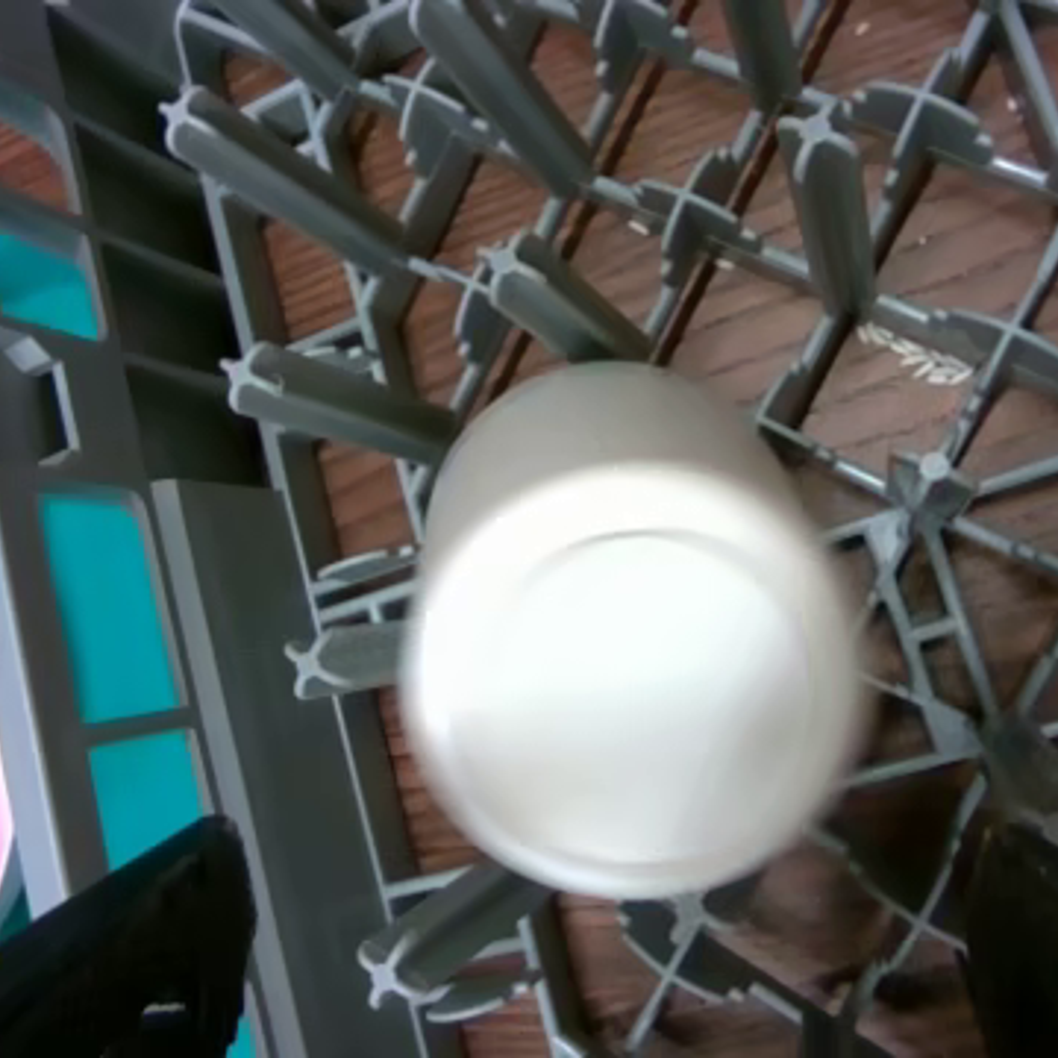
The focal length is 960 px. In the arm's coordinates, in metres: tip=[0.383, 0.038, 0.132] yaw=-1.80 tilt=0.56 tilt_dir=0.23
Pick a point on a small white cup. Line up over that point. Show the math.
Small white cup: at (636, 709)
Where the gripper would land: (657, 819)
Gap right in the image: about -0.002 m
Gap up in the image: about 0.014 m
Image right, in the arm's axes = (cos(yaw), sin(yaw)) = (cos(-1.80), sin(-1.80)) = (-0.227, -0.974)
Image up, in the arm's axes = (-sin(yaw), cos(yaw)) = (0.974, -0.227)
Move = gap right * image right + gap up * image up = -0.002 * (-0.227, -0.974) + 0.014 * (0.974, -0.227) = (0.014, -0.001) m
Target = tip + move = (0.383, 0.038) + (0.014, -0.001) = (0.397, 0.037) m
Length of the move = sqrt(0.014^2 + (-0.001)^2) = 0.014 m
Lined up before the move (within 0.02 m)? 0.014 < 0.02, so yes
